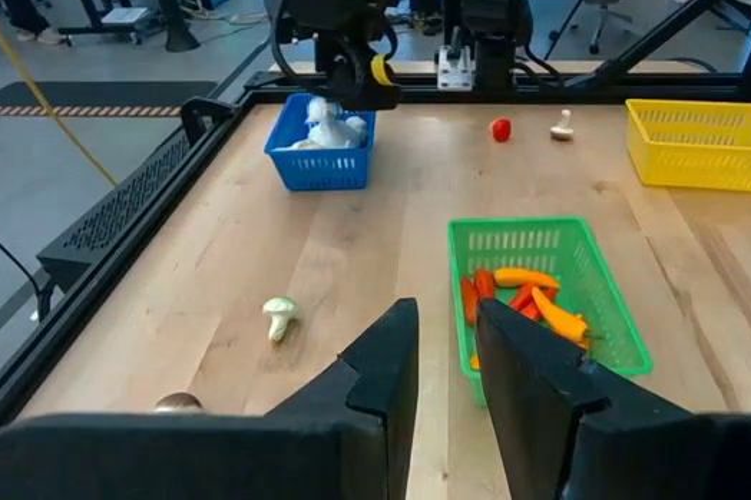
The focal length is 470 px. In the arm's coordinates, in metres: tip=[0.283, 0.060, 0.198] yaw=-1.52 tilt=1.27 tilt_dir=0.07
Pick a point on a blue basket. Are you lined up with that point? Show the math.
Blue basket: at (317, 169)
Going straight down, the gripper lands: below the picture
Offset right in the picture ≈ -0.114 m
Offset up in the picture ≈ 0.372 m
Picture right, in the arm's axes = (cos(yaw), sin(yaw)) = (cos(-1.52), sin(-1.52)) = (0.051, -0.999)
Picture up, in the arm's axes = (-sin(yaw), cos(yaw)) = (0.999, 0.051)
Move = offset right × picture right + offset up × picture up = -0.114 × (0.051, -0.999) + 0.372 × (0.999, 0.051) = (0.366, 0.133) m
Target = tip + move = (0.283, 0.060) + (0.366, 0.133) = (0.649, 0.193) m
Distance to move = √(0.366² + 0.133²) = 0.389 m
Lined up (within 0.02 m)? 0.389 ≥ 0.02, so no
